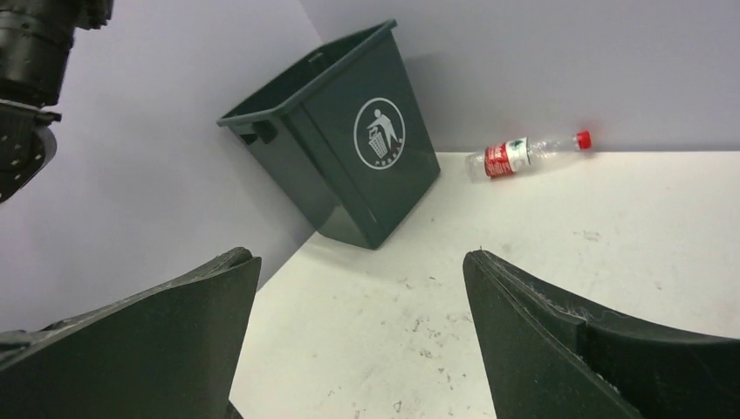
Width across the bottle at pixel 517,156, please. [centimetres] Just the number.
6.1
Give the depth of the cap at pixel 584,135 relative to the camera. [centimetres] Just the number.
66.0
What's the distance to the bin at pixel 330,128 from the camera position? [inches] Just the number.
24.6
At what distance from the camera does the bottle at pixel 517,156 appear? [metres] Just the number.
0.705
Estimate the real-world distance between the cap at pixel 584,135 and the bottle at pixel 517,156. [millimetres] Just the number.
114
